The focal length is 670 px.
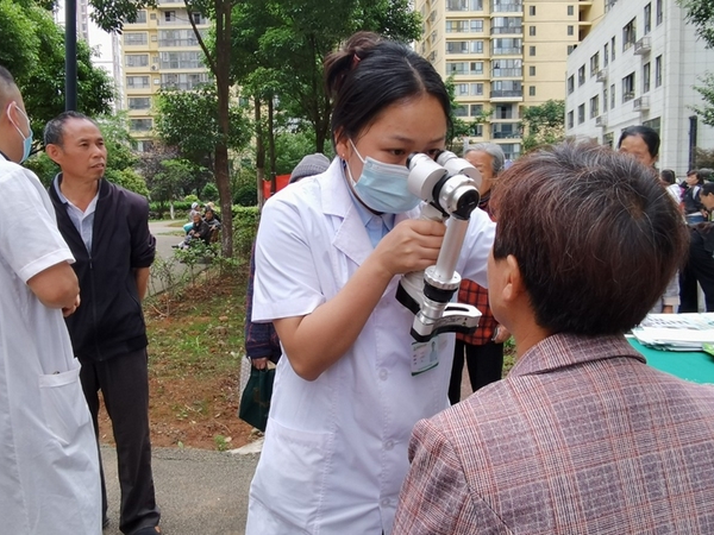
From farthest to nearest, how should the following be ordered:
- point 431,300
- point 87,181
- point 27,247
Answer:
point 87,181
point 27,247
point 431,300

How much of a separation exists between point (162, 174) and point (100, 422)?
37714 mm

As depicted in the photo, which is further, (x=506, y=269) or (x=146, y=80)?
(x=146, y=80)

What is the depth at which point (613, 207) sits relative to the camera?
1.01 m

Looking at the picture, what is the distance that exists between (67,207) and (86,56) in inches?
458

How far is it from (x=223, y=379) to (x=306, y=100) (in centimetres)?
1002

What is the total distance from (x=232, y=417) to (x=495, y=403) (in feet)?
13.0

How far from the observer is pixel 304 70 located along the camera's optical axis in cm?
1311

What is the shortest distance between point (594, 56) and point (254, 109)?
3022cm

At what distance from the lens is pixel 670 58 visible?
28852mm

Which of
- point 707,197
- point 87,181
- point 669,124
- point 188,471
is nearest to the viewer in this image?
point 87,181

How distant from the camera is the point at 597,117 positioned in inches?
1614

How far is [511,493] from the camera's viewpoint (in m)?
0.93

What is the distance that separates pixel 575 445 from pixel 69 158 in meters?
2.58

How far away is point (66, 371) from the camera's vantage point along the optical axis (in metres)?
2.07

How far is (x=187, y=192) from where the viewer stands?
4315cm

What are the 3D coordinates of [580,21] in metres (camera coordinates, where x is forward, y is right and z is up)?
(62.03, 20.05, 22.16)

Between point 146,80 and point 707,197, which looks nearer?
point 707,197

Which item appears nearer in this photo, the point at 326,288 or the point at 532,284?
the point at 532,284

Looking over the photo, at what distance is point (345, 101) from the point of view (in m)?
1.48

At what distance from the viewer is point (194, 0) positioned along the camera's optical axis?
10.3m

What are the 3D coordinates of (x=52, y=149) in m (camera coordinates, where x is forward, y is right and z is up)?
(2.90, -1.35, 0.53)

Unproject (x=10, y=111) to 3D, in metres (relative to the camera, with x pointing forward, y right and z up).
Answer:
(2.17, -1.15, 0.52)
